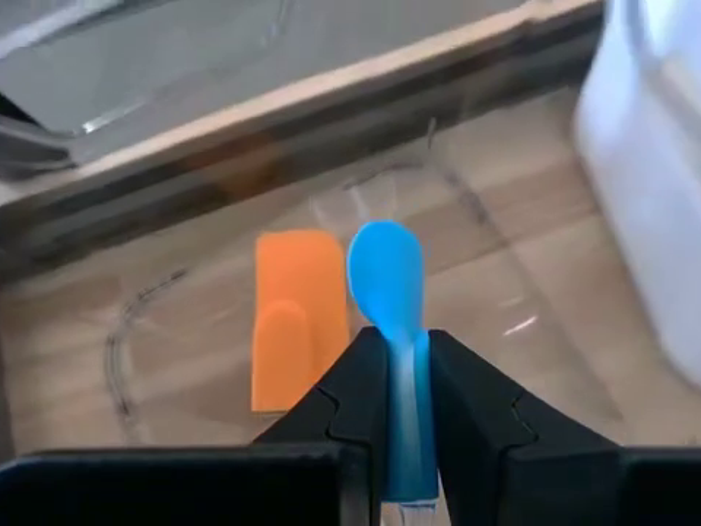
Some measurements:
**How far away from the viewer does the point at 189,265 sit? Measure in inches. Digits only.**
6.9

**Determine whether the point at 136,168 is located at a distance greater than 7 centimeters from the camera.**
Yep

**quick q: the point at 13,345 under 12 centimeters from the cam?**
Nope

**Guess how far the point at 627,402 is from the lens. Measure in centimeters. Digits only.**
15.0

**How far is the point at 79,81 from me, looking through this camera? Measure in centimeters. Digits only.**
20.6

